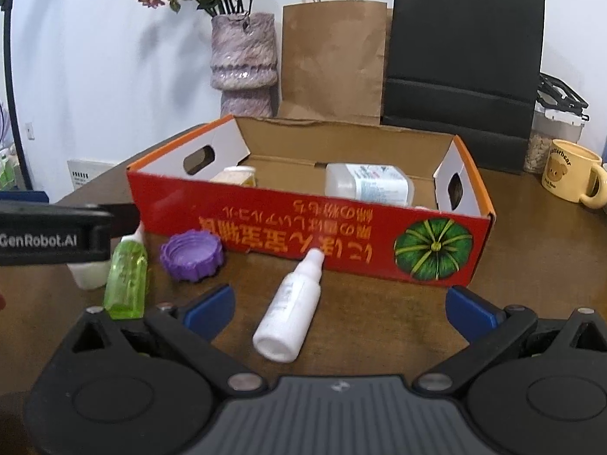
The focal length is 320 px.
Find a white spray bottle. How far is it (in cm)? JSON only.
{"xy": [293, 309], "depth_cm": 18.9}
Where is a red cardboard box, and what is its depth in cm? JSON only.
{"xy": [297, 231], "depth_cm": 25.0}
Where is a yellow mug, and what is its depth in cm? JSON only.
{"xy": [574, 174], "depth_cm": 40.0}
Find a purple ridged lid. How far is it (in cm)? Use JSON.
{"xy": [191, 249], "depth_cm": 25.3}
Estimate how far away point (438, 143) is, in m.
0.414
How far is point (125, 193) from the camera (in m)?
0.370
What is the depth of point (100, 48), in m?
0.685
